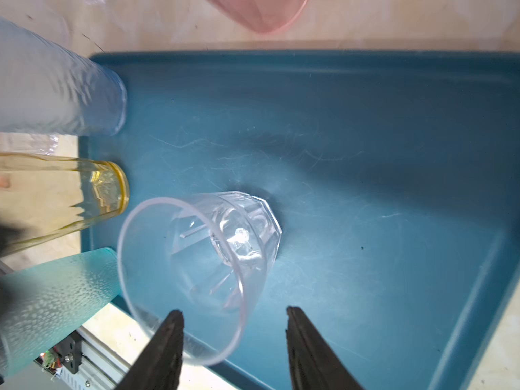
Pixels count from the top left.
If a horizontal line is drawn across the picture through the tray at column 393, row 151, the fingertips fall below it.
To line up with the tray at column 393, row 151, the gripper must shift right.
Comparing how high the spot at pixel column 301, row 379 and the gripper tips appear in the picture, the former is lower.
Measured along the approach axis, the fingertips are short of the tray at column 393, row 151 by 8.1 centimetres.
